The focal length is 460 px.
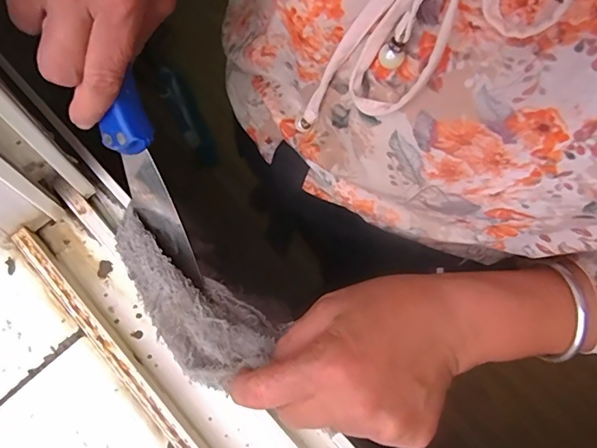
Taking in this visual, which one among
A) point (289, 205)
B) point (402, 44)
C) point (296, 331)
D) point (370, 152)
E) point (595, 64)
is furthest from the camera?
point (289, 205)

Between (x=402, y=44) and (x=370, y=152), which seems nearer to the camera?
(x=402, y=44)

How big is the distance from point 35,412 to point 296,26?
29.0cm

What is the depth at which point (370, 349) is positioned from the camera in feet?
0.77

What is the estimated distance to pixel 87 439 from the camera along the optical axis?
29.9 cm

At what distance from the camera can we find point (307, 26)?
22.5 cm

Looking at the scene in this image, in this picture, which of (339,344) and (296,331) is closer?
(339,344)

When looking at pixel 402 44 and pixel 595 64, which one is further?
pixel 402 44

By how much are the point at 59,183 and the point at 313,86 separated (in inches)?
7.77

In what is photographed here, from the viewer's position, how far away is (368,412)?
0.767ft

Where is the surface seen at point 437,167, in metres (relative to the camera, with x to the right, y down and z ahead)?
(0.068, -0.028, 0.227)

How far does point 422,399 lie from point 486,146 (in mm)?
133

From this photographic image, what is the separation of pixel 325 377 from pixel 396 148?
121 mm

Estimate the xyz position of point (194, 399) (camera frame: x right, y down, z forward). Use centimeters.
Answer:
(-6.9, 11.5, 30.6)

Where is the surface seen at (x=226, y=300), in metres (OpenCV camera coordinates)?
(-0.046, 0.049, 0.300)

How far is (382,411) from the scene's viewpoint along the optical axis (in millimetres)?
234

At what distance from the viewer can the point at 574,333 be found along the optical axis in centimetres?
27.2

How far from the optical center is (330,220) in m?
0.38

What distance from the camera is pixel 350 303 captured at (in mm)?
259

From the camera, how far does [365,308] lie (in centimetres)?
25.3

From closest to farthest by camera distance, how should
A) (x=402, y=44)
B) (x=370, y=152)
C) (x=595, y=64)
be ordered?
(x=595, y=64) → (x=402, y=44) → (x=370, y=152)

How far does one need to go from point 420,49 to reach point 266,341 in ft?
0.61

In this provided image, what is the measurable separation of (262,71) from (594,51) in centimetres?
18.9
